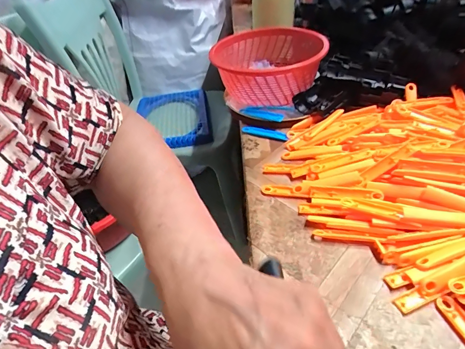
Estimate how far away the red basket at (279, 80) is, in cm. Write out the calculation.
Endpoints: (208, 54), (329, 49)
True size ≈ 20.3 cm
Size in pixels = √((329 − 208)² + (54 − 49)²) = 121 px
Focal length ≈ 330 px
Distance = focal length × true size ÷ size in pixels = 330 × 20.3 ÷ 121 = 55.4 cm
